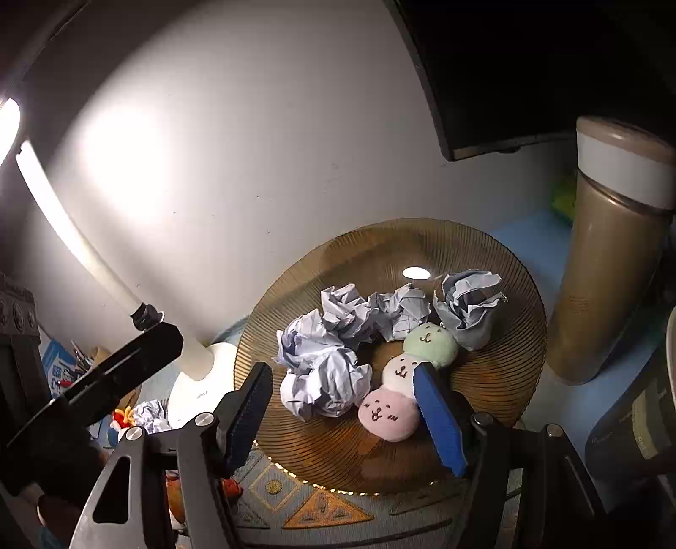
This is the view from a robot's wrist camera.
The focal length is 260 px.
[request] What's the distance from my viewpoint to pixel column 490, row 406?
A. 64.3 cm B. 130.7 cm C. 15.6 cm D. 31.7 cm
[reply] C
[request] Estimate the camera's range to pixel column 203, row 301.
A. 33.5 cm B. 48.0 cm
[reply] A
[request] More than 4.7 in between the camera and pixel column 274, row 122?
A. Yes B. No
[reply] A
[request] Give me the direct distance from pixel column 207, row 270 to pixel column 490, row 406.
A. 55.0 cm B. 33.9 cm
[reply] B
